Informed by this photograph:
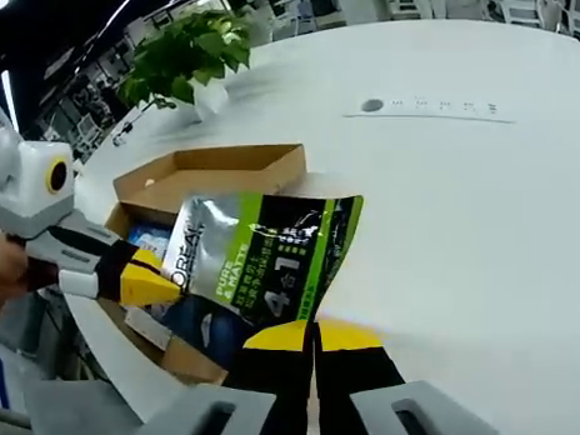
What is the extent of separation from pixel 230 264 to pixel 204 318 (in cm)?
4.3

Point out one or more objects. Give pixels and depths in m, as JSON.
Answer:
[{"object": "round disc", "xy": [373, 105], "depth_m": 0.412}]

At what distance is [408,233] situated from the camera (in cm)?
26.2

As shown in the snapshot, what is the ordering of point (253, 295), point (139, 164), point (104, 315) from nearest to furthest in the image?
point (253, 295) → point (104, 315) → point (139, 164)

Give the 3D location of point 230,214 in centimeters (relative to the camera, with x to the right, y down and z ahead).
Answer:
(-4.2, -0.2, 18.2)

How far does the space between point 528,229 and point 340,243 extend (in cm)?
23.4

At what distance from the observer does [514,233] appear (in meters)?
0.202

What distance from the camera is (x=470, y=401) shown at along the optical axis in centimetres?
14.2

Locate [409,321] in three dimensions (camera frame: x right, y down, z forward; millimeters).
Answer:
(107, 97, 211)

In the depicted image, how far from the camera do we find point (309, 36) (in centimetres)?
81.5

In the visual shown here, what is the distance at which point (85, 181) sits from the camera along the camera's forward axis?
3.251ft

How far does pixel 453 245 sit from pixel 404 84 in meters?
0.343

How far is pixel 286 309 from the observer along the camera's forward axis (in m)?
0.137

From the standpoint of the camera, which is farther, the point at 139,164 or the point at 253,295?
the point at 139,164

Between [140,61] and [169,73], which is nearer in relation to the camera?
[140,61]

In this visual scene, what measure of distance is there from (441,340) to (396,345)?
0.042m

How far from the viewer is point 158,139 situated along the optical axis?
0.755 metres

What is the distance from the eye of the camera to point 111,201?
65.2cm
